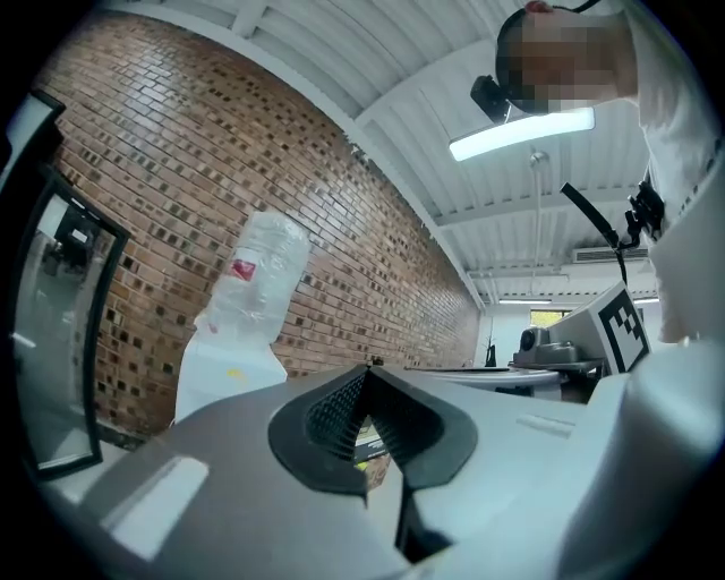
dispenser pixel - x=227, y=381
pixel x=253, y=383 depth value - 37.7 centimetres
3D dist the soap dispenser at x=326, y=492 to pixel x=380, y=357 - no soap dispenser visible
